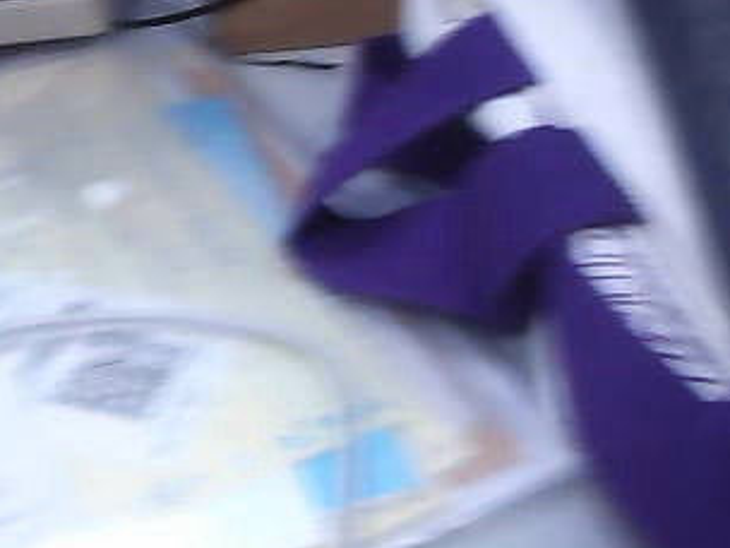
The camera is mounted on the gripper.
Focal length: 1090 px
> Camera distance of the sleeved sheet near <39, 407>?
11.1 in
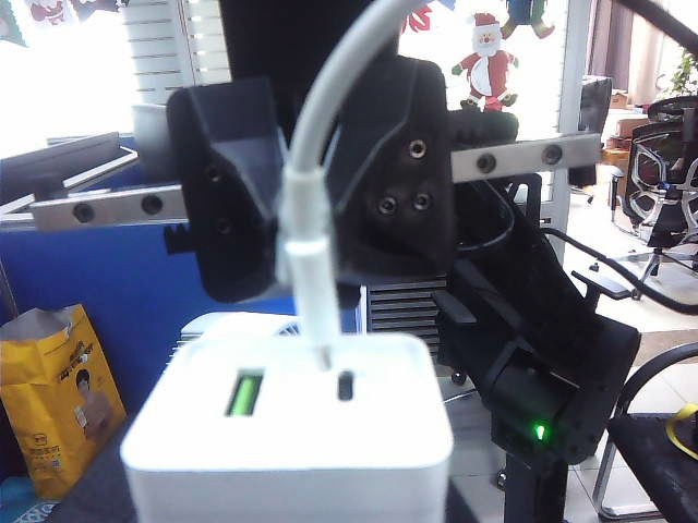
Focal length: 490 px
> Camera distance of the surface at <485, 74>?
74.4 in
